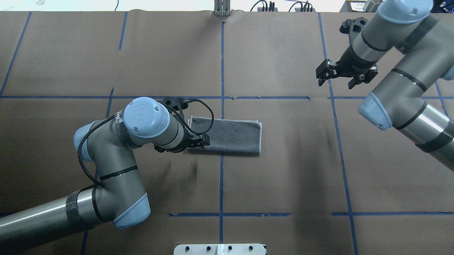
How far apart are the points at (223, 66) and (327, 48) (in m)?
0.416
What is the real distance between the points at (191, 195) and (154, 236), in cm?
15.6
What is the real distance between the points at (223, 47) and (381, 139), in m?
0.662
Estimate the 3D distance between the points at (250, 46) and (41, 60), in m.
0.801
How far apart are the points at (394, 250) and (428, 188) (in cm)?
23.6
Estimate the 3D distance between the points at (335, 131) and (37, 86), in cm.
107.8
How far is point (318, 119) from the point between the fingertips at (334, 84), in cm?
15.5
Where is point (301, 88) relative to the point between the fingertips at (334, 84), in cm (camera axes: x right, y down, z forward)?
-5.1, -1.5, 16.2
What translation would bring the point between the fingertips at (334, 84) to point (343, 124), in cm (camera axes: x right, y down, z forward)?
7.6, 11.8, 10.6
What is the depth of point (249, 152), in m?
0.820
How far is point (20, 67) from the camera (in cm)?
93.2
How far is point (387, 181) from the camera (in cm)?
79.5
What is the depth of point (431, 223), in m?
0.758
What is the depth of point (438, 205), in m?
0.769
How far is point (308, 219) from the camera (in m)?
0.755
